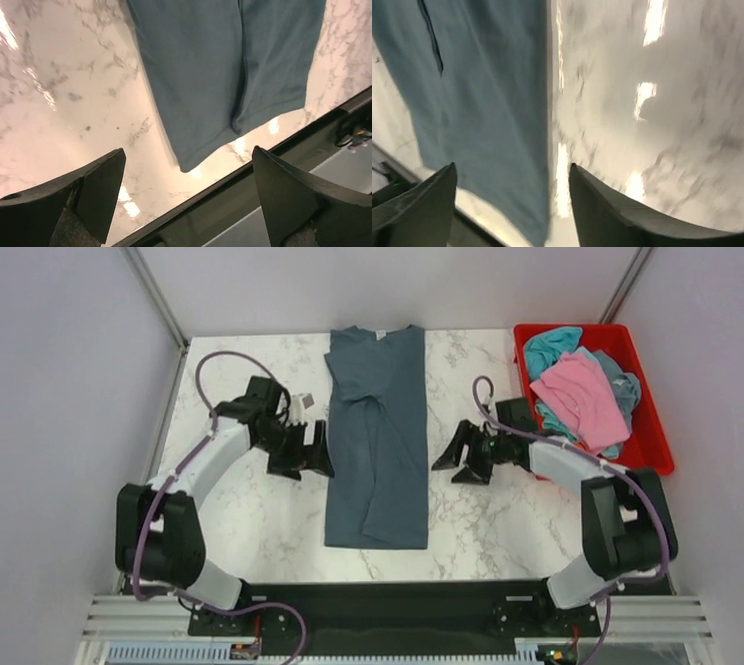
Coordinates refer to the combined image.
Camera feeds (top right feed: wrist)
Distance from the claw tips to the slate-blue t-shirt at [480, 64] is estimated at 11 cm.
